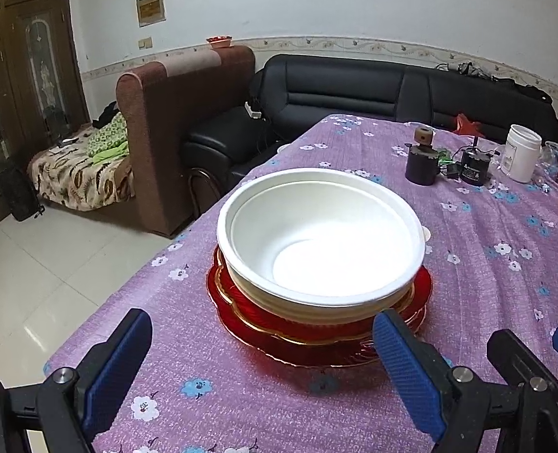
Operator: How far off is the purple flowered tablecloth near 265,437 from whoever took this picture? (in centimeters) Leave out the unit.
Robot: 17.5
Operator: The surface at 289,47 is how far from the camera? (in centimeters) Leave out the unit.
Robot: 168.8
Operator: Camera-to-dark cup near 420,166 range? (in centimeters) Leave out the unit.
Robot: 46.6
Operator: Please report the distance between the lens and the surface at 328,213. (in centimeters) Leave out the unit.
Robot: 27.0
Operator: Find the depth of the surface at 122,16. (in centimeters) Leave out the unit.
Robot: 190.1
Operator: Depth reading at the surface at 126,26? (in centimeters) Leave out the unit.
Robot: 195.3
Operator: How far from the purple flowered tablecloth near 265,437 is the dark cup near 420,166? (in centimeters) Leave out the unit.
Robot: 45.8
